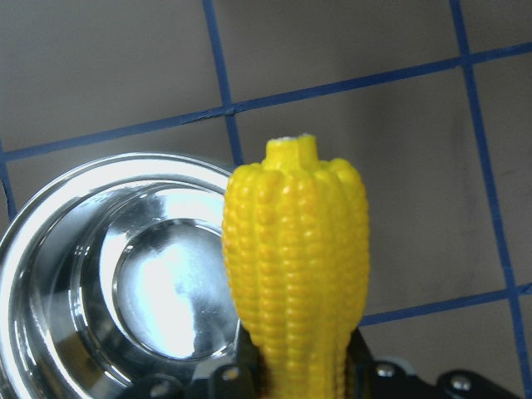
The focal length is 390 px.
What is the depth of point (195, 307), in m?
0.368
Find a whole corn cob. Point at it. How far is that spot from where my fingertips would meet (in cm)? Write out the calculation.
Where the fingertips would meet: pixel (296, 339), depth ≈ 16.0 cm
Whole corn cob: pixel (296, 229), depth ≈ 11.5 cm
Forward = object depth - fingertip depth = 11.5 - 16.0 = -4.5 cm
Right of the fingertips ≈ -0.4 cm
Down from the fingertips ≈ -4.9 cm
Straight-line distance = √(forward² + right² + down²) = √((-4.5)² + (-0.4)² + (-4.9)²) = 6.7 cm
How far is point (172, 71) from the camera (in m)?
0.390
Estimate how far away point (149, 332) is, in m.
0.367
